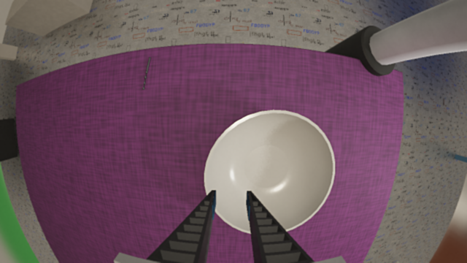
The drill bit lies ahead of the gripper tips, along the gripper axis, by 5.1 inches.
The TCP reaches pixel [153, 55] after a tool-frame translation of 4.6 inches to the left, 5.7 inches up and 5.2 inches forward.
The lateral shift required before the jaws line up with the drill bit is 5.0 inches to the left.
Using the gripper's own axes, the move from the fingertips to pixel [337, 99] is 6.3 inches to the right, 3.1 inches up and 5.1 inches forward.
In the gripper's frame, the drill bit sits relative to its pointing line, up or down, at 4.7 inches up.
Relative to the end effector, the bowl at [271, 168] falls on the right.
